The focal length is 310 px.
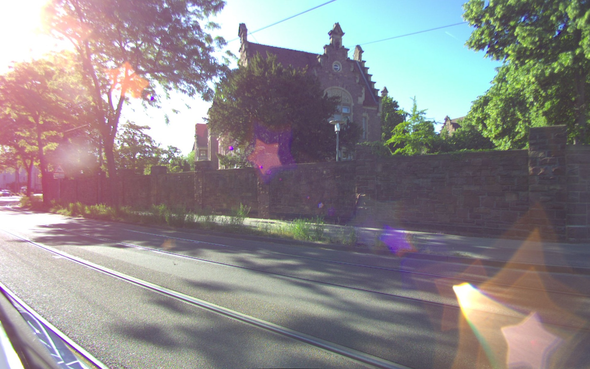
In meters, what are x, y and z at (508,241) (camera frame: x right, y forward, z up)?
(5.44, 7.64, -1.40)

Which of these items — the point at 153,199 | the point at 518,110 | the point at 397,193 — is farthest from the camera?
the point at 153,199

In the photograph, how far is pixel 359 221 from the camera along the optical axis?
34.6 feet

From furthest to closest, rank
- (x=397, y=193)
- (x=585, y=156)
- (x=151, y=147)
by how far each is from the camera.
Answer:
(x=151, y=147) > (x=397, y=193) > (x=585, y=156)

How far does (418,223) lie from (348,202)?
245cm

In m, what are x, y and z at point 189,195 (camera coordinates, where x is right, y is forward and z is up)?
(-5.60, 17.07, -0.62)

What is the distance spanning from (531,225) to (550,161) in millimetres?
1595

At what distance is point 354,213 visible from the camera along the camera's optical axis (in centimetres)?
1077

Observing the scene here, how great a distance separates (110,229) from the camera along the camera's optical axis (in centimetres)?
1233

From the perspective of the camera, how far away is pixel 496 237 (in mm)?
8107

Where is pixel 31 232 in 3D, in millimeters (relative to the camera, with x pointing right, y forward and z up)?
(-9561, 11312, -1745)

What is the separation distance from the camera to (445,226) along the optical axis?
29.2 ft

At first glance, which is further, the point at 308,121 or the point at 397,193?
the point at 308,121

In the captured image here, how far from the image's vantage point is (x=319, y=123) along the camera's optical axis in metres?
17.6

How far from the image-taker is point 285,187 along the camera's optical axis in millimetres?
12715

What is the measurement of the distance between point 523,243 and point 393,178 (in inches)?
148

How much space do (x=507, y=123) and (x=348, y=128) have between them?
840cm

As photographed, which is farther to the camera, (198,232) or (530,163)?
(198,232)

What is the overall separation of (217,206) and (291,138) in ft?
17.9

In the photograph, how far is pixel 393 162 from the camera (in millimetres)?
9903

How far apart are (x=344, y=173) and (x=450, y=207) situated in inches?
140

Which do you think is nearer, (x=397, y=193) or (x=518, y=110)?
(x=397, y=193)

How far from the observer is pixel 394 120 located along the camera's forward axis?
6286 centimetres
